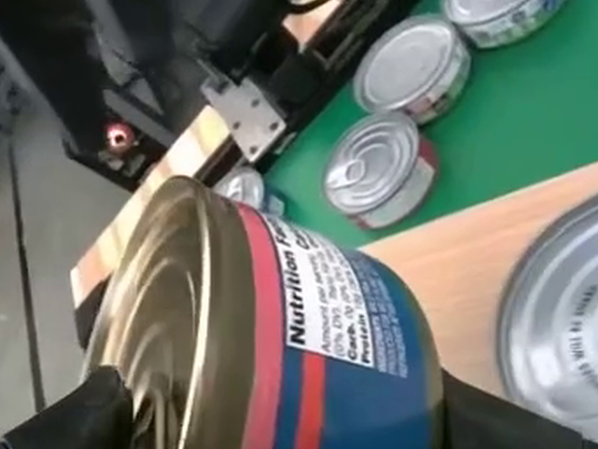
Measured at the fingertips, my distance to the silver tin at [497, 6] is 42.3cm.
The range from the camera to the canned seafood tin at [379, 172] is 41.9cm.
The sideways correction needed to align the end effector with the canned seafood tin at [379, 172] is 11.0cm right.
